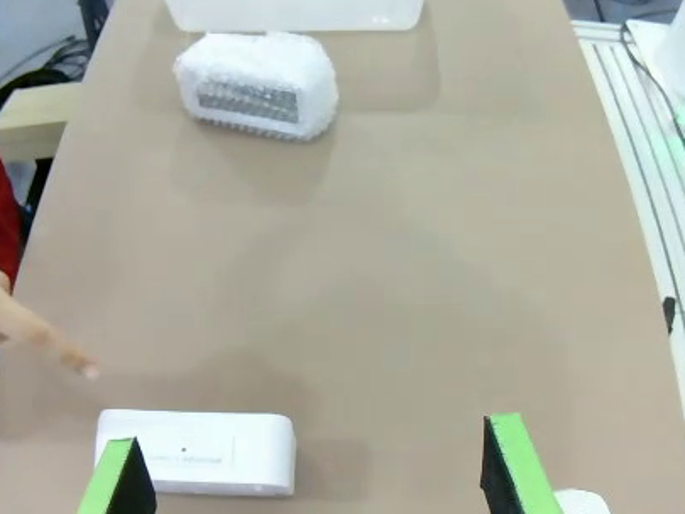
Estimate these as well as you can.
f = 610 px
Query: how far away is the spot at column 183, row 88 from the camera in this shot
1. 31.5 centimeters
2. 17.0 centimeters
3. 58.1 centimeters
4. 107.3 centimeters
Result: 3. 58.1 centimeters
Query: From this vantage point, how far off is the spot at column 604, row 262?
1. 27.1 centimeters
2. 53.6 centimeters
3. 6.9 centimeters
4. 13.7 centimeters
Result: 2. 53.6 centimeters
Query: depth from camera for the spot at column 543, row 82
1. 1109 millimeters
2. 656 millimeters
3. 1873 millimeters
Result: 2. 656 millimeters
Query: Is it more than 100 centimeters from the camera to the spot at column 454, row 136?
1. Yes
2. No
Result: 2. No
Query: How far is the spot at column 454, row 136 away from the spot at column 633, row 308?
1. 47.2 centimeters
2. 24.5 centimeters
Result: 2. 24.5 centimeters
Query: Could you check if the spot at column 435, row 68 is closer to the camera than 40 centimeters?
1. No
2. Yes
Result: 1. No
